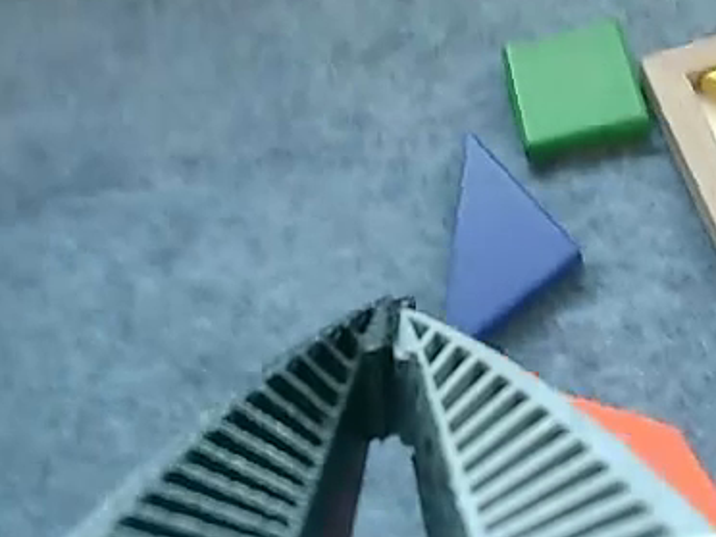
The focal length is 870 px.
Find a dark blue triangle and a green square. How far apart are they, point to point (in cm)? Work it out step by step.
Dark blue triangle: at (509, 249), depth ≈ 22.7 cm
Green square: at (576, 99), depth ≈ 24.0 cm
Offset across the image ≈ 4.5 cm
Depth offset = 24.0 − 22.7 = 1.3 cm
Straight-line distance = √(offset across the image² + depth offset²) = √(4.5² + 1.3²) = 4.7 cm
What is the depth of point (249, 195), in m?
0.258
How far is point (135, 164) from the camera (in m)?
0.271
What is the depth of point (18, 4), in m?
0.311
